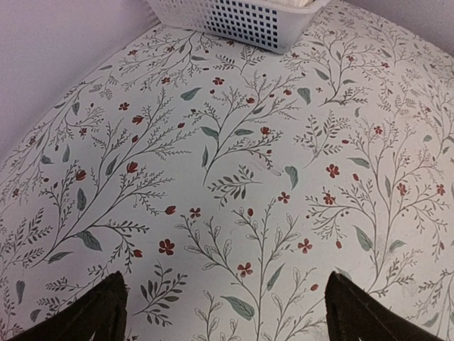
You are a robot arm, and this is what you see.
1. Suppose you drive the end effector forward by 60 centimeters. Would you still come up short of the white basket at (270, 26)?
Nope.
2. How far across, left or right, is the white basket from the jaws? Report lengths in cm.
right by 6.3
3. Teleop question: on the wrist feed, do I drive up or down to aim at the white basket?
up
